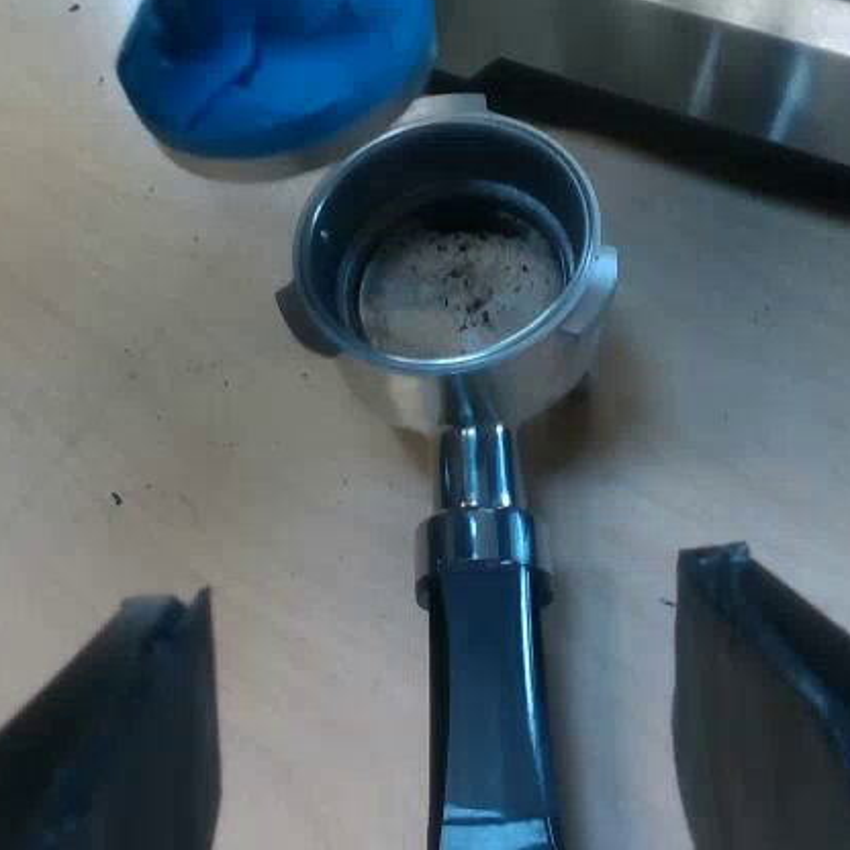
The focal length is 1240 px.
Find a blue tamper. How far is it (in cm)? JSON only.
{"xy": [280, 43], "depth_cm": 18.8}
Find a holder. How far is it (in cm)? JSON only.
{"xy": [454, 289], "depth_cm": 25.5}
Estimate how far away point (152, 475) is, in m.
0.298
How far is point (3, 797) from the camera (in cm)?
7.8
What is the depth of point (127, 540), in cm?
28.9
